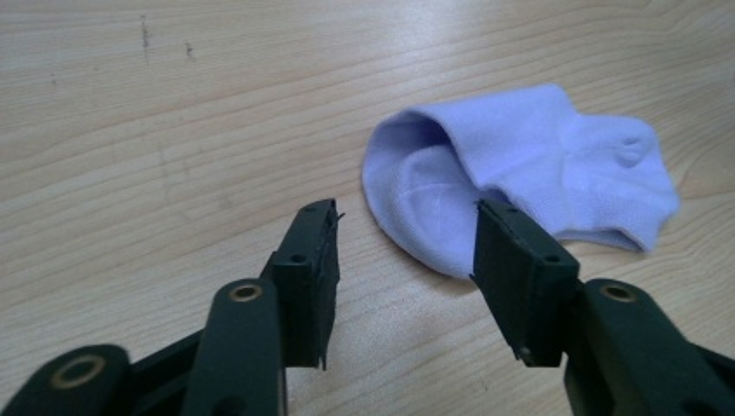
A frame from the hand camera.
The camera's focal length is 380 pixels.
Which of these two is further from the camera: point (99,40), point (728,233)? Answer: Of point (99,40) and point (728,233), the camera is farther from point (99,40).
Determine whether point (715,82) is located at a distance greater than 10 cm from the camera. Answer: yes
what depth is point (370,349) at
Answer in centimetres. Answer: The range from the camera to point (370,349) is 12.8 cm.
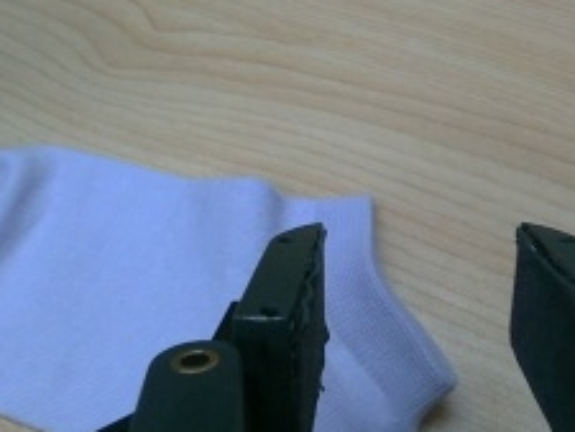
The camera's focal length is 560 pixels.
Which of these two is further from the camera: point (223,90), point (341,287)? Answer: Of point (223,90) and point (341,287), the camera is farther from point (223,90).
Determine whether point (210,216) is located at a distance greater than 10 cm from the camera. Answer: yes
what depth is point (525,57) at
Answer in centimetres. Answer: The range from the camera to point (525,57) is 18.7 cm.
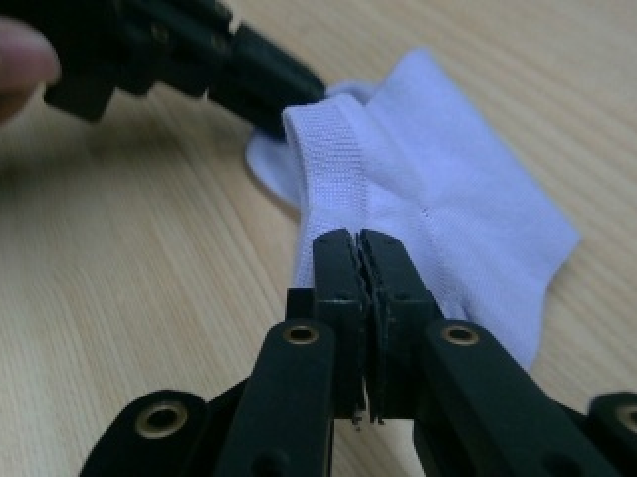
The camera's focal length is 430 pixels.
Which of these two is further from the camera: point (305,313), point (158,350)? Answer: Of point (305,313) and point (158,350), the camera is farther from point (158,350).
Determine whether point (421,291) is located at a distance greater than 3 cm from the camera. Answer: yes
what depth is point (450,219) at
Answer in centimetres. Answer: The range from the camera to point (450,219) is 10.7 cm.
